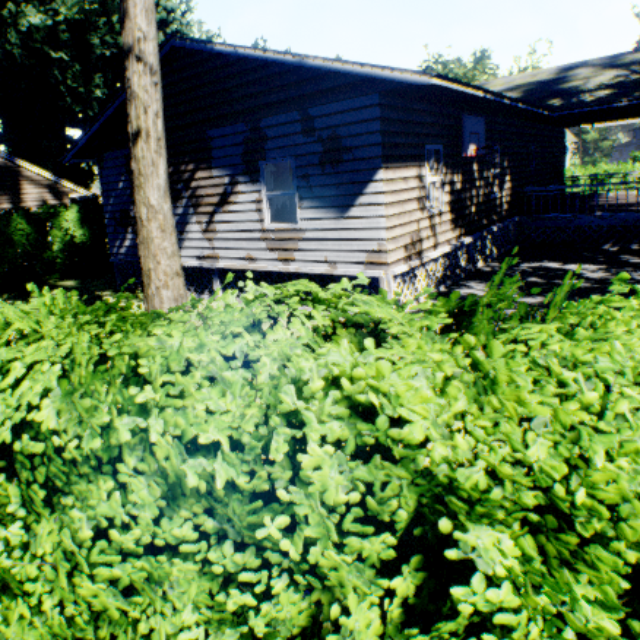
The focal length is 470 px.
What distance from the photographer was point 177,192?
40.5ft

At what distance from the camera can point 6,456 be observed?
2928 mm

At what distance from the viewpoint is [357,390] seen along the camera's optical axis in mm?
2002

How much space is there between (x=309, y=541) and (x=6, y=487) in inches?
66.9

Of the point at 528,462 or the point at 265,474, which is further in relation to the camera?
the point at 265,474

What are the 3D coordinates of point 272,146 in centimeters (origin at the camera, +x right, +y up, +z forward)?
(-109, 395, 1014)

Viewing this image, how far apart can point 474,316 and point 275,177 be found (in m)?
19.9

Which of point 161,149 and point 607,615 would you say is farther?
point 161,149

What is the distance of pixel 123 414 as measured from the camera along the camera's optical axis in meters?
2.29

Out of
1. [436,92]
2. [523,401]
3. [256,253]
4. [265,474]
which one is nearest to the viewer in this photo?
[523,401]

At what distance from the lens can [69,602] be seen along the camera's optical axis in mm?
2350

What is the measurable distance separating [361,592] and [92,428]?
4.79ft

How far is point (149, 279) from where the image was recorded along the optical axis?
8.03 metres

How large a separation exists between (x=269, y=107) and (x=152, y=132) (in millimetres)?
3378

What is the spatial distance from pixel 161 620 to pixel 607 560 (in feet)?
6.14

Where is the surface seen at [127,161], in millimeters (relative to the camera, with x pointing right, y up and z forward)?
(-5854, 4848, 13241)

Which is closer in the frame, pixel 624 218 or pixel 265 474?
pixel 265 474

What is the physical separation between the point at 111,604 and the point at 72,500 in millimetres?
556

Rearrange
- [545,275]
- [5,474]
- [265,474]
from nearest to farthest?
[265,474], [5,474], [545,275]

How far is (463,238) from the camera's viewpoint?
1292 cm

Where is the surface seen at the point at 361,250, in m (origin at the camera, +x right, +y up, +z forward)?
(0.82, 1.48, 9.66)

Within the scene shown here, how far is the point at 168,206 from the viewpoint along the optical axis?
7.89 meters

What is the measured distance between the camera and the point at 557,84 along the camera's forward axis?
17.4m
